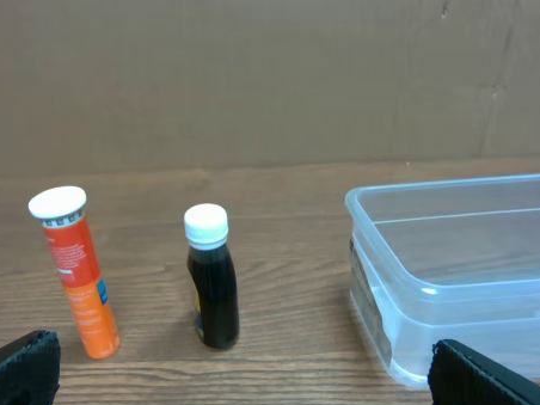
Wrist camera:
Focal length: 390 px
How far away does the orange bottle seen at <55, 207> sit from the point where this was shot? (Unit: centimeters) About 23.8 cm
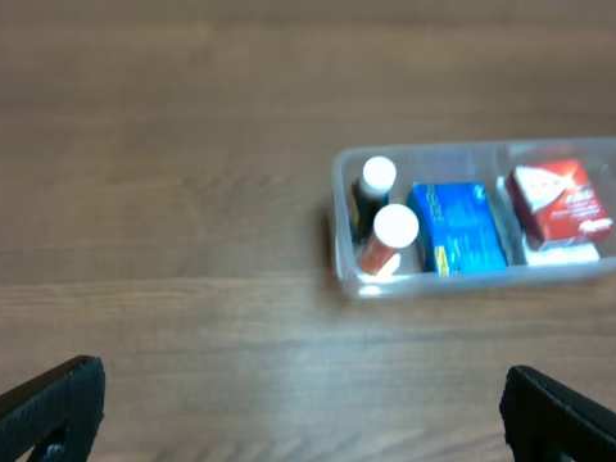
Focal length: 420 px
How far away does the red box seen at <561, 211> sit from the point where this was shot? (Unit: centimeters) About 41.8 cm
